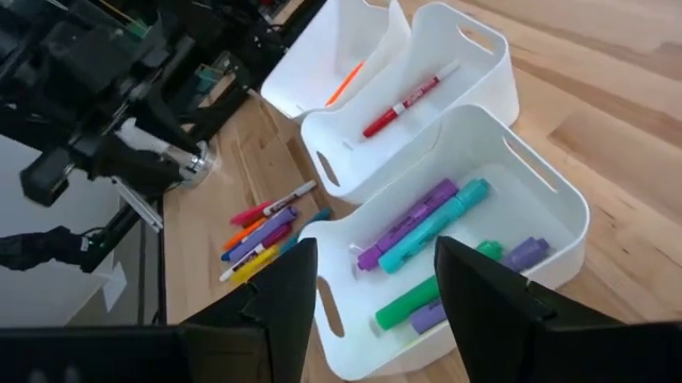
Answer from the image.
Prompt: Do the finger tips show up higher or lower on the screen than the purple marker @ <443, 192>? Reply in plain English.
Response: In the photo, the finger tips appear lower than the purple marker @ <443, 192>.

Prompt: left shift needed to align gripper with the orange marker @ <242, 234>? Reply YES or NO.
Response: YES

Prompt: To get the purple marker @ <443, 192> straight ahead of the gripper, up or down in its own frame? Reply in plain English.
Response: In the end effector's frame, pointing straight at the purple marker @ <443, 192> requires the gripper to move down.

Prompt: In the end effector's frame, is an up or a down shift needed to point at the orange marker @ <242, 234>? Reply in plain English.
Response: In the end effector's frame, the vertical direction toward the orange marker @ <242, 234> is down.

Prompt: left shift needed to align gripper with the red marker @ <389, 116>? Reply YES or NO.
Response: NO

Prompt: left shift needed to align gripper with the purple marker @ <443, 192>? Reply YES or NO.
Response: NO

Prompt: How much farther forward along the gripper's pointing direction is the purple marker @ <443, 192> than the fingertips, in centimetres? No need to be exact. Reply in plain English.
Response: Along the gripper's pointing direction, the purple marker @ <443, 192> lies ahead of the fingertips by 20 centimetres.

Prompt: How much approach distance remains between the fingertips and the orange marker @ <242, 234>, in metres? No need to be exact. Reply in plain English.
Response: The fingertips would draw even with the orange marker @ <242, 234> after a forward move of 0.34 metres.

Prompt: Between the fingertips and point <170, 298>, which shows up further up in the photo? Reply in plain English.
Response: In the photo, the fingertips appear further up.

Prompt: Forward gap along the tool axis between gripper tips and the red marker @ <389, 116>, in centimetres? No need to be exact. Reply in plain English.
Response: The approach-axis offset between the TCP and the red marker @ <389, 116> is 32 centimetres.

